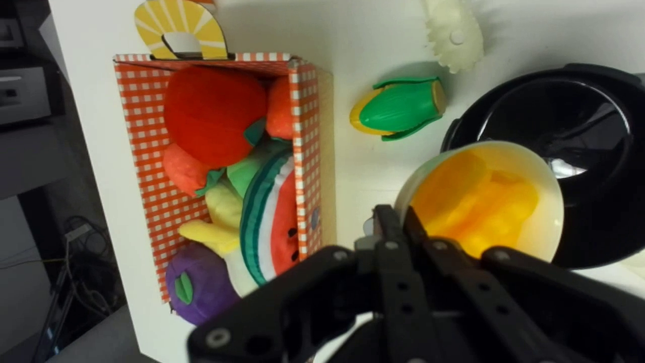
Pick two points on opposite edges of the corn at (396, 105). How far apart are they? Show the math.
Actual size: about 4.7 cm
Opposite edges: (389, 80), (405, 137)
Size in the image = sqrt((405 - 389)^2 + (137 - 80)^2) = 59 px
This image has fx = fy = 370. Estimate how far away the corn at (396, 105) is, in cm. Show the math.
Distance from the camera = focal length * actual size / size in the image = 370 * 4.7 / 59 = 29.5 cm
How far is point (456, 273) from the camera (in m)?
0.10
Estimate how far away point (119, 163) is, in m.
0.53
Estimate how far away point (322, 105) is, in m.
0.31
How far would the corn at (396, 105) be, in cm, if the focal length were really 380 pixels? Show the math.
Distance from the camera = focal length * actual size / size in the image = 380 * 4.7 / 59 = 30.3 cm
